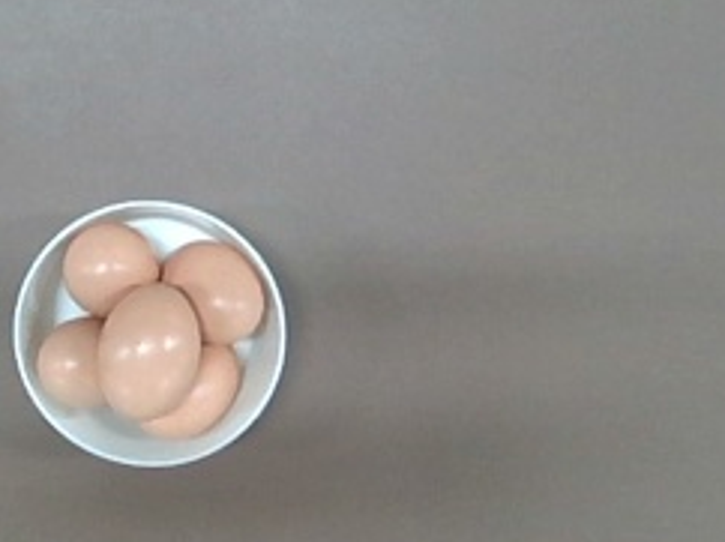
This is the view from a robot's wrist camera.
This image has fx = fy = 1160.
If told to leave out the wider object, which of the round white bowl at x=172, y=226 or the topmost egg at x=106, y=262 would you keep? The topmost egg
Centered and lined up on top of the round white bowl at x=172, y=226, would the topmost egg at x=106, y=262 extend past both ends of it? No
